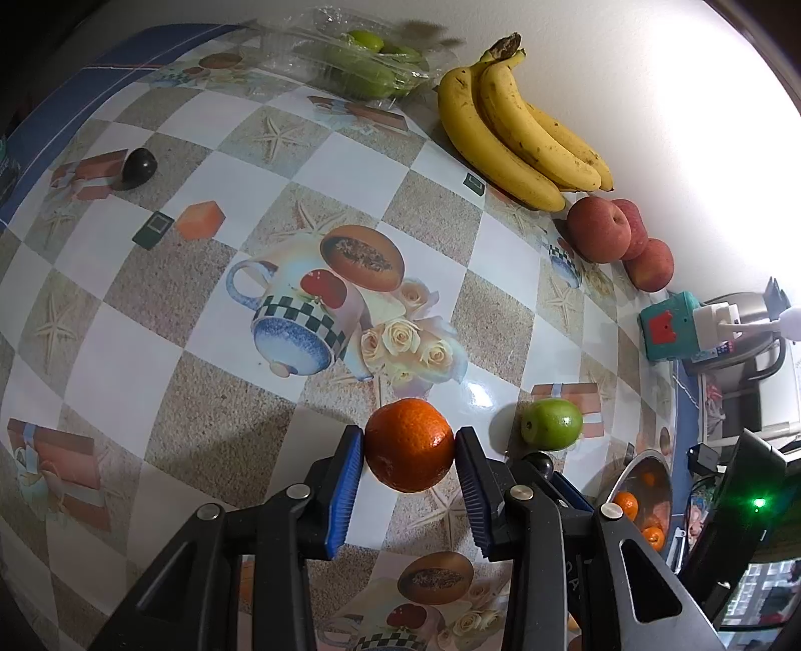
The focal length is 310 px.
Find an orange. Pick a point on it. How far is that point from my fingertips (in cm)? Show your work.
Where the fingertips would meet: pixel (404, 433), depth: about 13.1 cm
Orange: pixel (410, 443), depth: about 10.8 cm
Forward = object depth - fingertip depth = 10.8 - 13.1 = -2.3 cm
Right of the fingertips: about 0.2 cm
Down from the fingertips: about -0.2 cm
Distance = sqrt(forward^2 + right^2 + down^2) = sqrt((-2.3)^2 + 0.2^2 + (-0.2)^2) = 2.3 cm
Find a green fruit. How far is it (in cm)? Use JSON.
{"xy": [551, 423], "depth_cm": 17.1}
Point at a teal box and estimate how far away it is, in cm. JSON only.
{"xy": [666, 324], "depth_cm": 28.4}
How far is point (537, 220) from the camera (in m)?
0.262
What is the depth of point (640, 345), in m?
0.307
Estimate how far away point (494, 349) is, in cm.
20.2
